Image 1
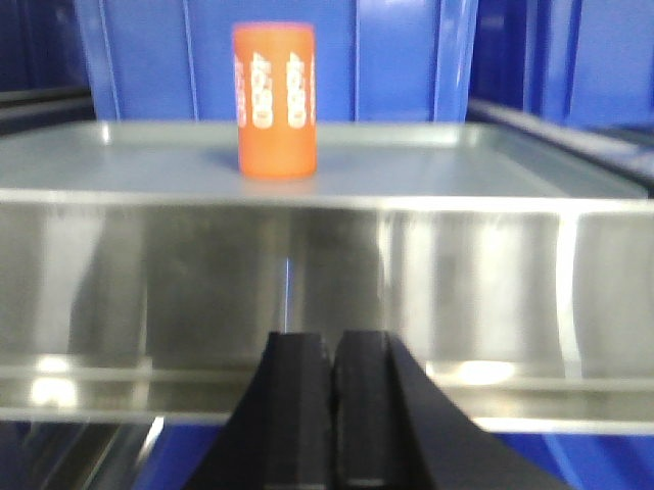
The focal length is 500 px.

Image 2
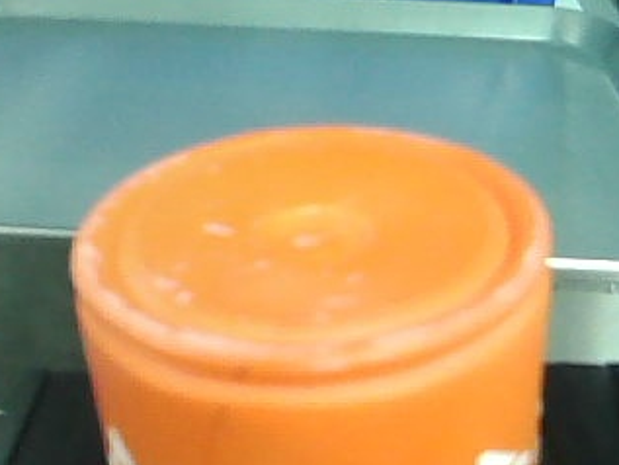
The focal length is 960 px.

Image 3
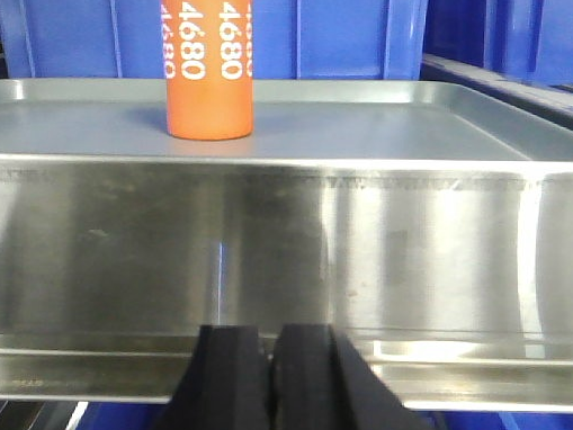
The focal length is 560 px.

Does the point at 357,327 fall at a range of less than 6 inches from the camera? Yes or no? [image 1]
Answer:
no
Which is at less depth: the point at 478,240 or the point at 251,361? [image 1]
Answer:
the point at 478,240
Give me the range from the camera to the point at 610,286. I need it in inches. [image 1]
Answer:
approx. 7.6 inches
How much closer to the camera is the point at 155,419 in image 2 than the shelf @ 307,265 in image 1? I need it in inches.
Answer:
5.0 inches
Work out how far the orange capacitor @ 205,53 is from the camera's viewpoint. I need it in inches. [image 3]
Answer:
approx. 10.7 inches
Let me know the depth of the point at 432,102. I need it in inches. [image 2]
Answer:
approx. 16.8 inches
